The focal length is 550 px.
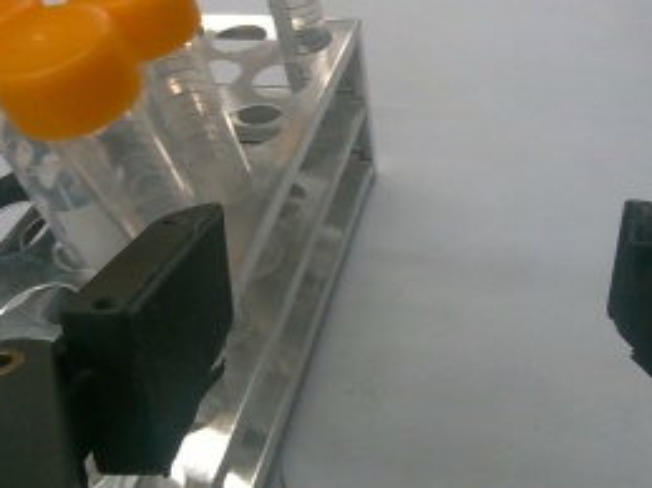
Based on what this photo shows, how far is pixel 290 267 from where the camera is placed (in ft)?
0.540

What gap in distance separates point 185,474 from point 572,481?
0.351ft

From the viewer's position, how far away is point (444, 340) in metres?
0.188

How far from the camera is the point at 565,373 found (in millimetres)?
172

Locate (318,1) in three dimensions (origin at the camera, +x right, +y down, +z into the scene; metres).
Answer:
(-0.002, -0.077, 0.173)

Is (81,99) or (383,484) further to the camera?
(383,484)

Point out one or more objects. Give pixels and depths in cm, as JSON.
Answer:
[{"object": "orange-capped tubes", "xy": [51, 59], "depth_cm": 8.3}]

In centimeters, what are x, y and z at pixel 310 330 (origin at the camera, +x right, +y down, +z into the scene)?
(-0.5, 2.9, 18.6)

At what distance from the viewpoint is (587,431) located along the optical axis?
6.29 inches

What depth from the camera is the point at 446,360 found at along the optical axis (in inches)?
7.20

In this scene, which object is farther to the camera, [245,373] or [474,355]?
[474,355]

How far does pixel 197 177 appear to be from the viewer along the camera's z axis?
0.434 ft

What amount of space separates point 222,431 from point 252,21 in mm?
142

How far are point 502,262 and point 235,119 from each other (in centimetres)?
11.2

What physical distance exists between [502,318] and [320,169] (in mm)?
83

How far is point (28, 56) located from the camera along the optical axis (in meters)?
0.084

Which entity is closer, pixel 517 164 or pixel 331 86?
pixel 331 86

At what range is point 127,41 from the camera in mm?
99
